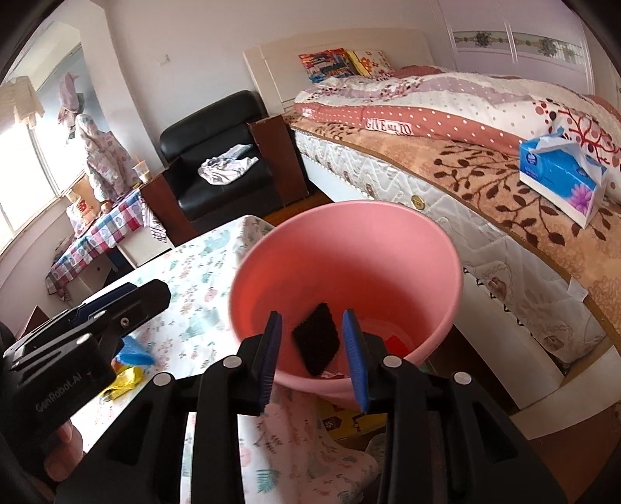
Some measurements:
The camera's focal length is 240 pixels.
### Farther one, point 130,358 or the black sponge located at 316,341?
black sponge located at 316,341

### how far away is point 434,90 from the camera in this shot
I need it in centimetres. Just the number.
42.4

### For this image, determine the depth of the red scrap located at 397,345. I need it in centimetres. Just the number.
33.0

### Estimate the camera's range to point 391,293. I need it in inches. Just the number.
13.5

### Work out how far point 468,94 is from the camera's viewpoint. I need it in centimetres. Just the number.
33.6

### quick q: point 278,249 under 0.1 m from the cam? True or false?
false

